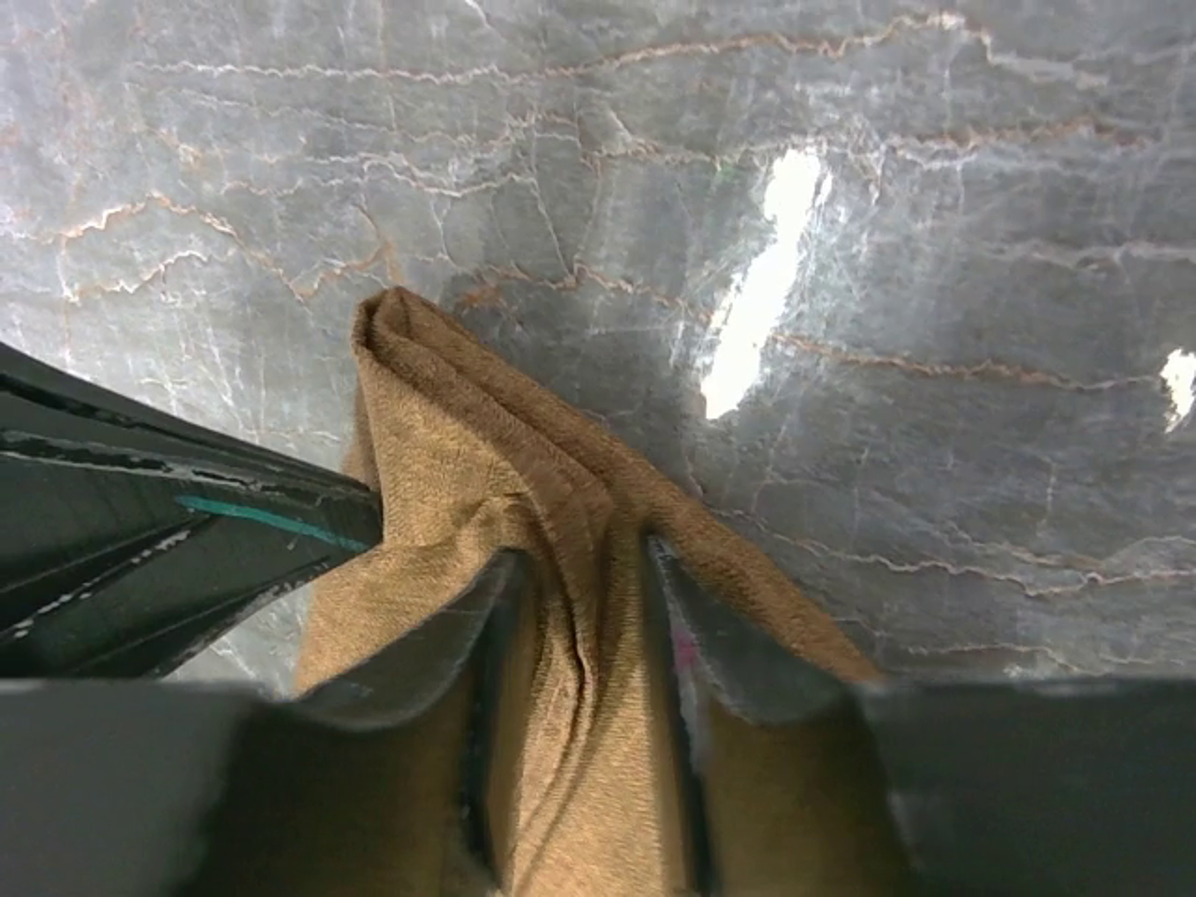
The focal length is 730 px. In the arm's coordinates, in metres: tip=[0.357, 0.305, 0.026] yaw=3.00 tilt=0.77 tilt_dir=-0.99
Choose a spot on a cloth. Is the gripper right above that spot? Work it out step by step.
Cloth: at (479, 462)
Where the gripper would land: (585, 552)
Error right in the image ≈ -0.017 m
Error up in the image ≈ 0.020 m
Image right, in the arm's axes = (cos(yaw), sin(yaw)) = (cos(3.00), sin(3.00)) = (-0.990, 0.141)
Image up, in the arm's axes = (-sin(yaw), cos(yaw)) = (-0.141, -0.990)
Move = error right × image right + error up × image up = -0.017 × (-0.990, 0.141) + 0.020 × (-0.141, -0.990) = (0.014, -0.022) m
Goal = tip + move = (0.357, 0.305) + (0.014, -0.022) = (0.371, 0.283) m
Distance to move = √(0.014² + (-0.022)²) = 0.026 m
Lined up (within 0.02 m)? 0.026 ≥ 0.02, so no
